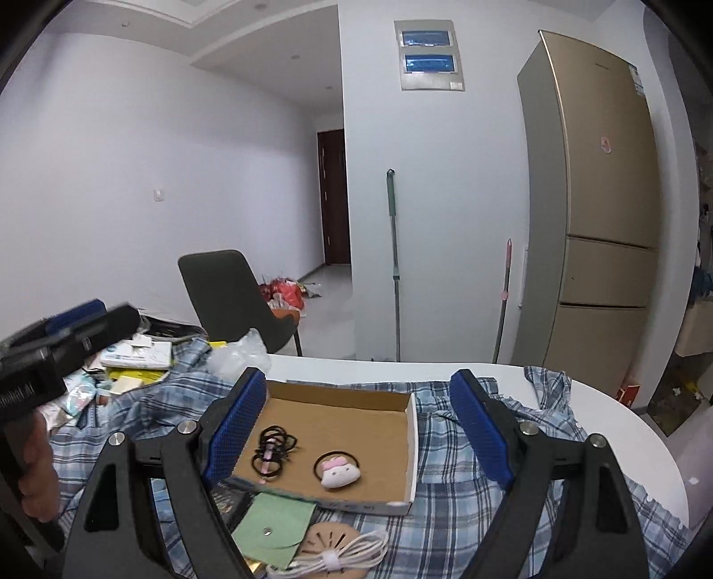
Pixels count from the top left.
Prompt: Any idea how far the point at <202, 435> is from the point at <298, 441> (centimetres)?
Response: About 31.8 centimeters, straight-line.

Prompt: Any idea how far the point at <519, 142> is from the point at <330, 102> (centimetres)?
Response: About 300.3 centimeters, straight-line.

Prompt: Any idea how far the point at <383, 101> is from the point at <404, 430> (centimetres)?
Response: About 142.9 centimeters, straight-line.

